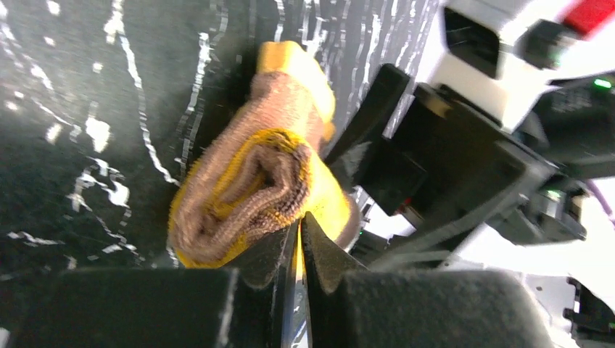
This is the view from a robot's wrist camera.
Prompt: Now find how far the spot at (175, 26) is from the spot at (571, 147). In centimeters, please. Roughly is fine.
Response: Approx. 24 cm

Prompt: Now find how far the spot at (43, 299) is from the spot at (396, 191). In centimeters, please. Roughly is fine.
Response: Approx. 21 cm

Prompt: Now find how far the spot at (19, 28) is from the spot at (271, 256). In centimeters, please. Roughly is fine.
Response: Approx. 8 cm

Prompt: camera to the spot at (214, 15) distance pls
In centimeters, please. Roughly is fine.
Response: Approx. 11 cm

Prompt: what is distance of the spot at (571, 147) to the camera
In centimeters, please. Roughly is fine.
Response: Approx. 20 cm

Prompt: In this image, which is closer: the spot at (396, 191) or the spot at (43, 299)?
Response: The spot at (43, 299)

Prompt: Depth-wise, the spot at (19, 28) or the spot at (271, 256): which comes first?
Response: The spot at (19, 28)

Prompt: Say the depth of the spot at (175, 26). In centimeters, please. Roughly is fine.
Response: Approx. 9 cm

